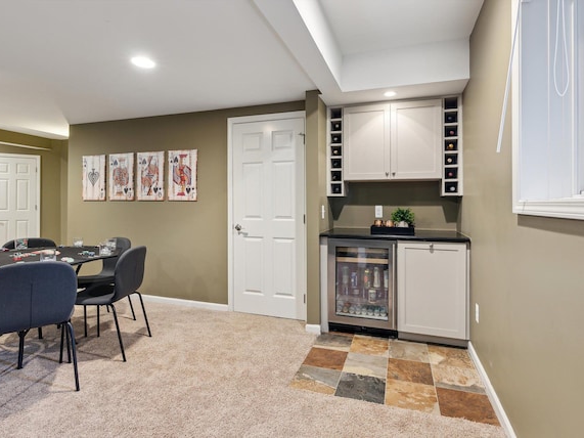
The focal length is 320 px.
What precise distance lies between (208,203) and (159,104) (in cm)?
120

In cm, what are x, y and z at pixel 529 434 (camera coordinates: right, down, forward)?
(101, 92, 133)

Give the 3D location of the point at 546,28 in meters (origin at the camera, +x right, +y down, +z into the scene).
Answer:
(1.05, -0.79, 1.29)

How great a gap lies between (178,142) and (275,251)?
1.78 meters

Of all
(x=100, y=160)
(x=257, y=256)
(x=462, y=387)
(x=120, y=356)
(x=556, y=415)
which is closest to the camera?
(x=556, y=415)

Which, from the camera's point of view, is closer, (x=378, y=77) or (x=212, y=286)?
(x=378, y=77)

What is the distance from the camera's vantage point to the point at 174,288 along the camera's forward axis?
3.91 m

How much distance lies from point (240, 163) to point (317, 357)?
2.15 meters

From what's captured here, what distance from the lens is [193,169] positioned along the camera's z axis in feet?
12.4

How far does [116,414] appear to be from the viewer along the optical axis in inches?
71.2

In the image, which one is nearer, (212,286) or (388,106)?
(388,106)

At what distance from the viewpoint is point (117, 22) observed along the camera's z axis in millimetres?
2001

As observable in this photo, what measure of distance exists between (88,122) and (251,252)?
2.87 metres

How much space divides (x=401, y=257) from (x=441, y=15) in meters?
1.82

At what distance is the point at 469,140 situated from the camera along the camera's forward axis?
251 centimetres

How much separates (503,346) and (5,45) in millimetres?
3734

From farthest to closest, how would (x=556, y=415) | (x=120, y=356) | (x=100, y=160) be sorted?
(x=100, y=160)
(x=120, y=356)
(x=556, y=415)

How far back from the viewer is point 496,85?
5.74ft

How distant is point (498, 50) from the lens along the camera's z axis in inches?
66.3

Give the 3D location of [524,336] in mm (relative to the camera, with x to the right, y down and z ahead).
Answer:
(1035, 522, 1394)

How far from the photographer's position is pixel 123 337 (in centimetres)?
287

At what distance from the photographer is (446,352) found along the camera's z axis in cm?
254

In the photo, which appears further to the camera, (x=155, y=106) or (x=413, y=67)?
(x=155, y=106)
